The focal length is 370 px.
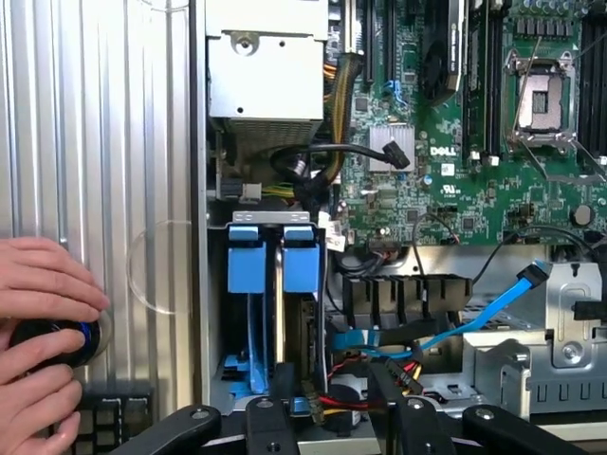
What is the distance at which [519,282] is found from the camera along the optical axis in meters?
0.264

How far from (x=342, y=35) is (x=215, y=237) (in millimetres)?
242

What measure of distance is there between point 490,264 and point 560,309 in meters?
0.098

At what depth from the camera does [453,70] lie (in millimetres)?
294

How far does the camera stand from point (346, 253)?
0.369 meters

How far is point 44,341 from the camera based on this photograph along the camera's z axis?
29.3cm

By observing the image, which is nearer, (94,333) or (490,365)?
(490,365)

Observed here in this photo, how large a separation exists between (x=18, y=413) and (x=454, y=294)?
0.341 meters

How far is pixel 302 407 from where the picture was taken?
0.223 meters

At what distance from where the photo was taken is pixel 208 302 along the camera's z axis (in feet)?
0.668

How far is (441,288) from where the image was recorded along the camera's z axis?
300 millimetres

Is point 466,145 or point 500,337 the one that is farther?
point 466,145

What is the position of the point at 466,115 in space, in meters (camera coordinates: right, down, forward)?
(0.161, -0.115, 0.365)

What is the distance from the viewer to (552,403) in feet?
0.994

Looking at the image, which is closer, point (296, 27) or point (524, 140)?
point (296, 27)

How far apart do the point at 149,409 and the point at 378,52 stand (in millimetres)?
408

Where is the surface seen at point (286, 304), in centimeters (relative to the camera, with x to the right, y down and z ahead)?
(-1.0, 4.4, 22.8)

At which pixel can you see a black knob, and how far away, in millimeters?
(34, 331), 310 millimeters
